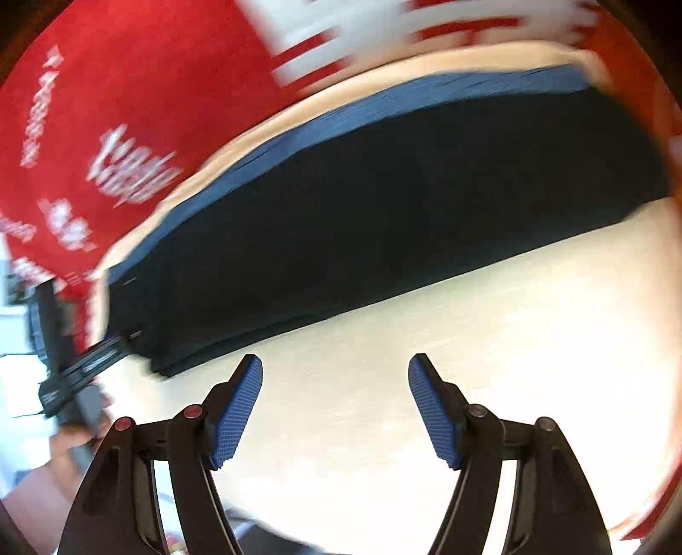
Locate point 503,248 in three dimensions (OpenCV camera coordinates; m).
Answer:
(0.134, -0.032, 0.176)

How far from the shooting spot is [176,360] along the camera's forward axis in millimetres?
260

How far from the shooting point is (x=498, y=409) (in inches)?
6.11

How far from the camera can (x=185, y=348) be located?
0.256 m

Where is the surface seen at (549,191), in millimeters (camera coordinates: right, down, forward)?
(187, -84, 157)

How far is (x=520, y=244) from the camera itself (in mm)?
171

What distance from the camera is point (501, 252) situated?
6.95 inches

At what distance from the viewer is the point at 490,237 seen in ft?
0.584

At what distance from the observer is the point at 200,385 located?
0.249 m

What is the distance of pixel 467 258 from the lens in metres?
0.185

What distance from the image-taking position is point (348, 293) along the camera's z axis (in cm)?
21.2
